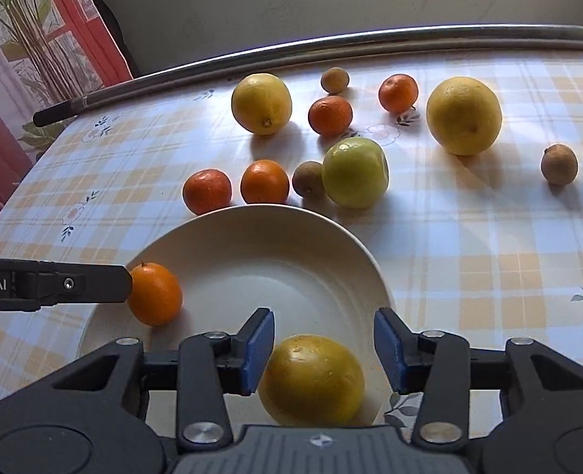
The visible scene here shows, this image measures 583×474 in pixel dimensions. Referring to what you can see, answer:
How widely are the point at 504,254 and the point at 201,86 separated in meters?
0.41

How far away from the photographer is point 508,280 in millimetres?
200

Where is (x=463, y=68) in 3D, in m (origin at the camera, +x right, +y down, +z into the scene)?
(0.167, -0.164, 0.344)

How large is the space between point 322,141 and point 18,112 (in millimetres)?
804

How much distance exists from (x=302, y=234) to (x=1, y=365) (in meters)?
0.30

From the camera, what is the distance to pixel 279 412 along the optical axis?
133 mm

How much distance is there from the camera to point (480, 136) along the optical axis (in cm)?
24.2

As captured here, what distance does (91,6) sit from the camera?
32.62 inches

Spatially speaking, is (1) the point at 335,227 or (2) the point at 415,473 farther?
(1) the point at 335,227

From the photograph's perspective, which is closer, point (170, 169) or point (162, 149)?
point (170, 169)

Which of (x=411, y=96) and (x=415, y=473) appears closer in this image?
(x=415, y=473)

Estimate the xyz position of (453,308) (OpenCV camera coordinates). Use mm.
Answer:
(86, 40, 203)

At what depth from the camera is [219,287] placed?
0.851 feet

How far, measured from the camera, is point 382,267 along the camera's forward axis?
23.4cm

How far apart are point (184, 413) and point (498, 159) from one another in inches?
10.60

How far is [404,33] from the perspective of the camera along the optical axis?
37.7 centimetres

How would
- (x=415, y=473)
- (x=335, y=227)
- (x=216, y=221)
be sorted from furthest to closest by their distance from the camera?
(x=216, y=221), (x=335, y=227), (x=415, y=473)

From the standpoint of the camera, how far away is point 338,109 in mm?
312

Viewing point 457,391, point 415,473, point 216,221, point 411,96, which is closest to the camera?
point 415,473

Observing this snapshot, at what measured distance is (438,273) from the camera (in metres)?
0.22

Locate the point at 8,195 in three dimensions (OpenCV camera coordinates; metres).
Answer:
(-0.659, -0.086, 0.765)

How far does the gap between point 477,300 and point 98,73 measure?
103.5 centimetres

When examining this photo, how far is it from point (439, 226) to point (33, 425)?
0.23 metres
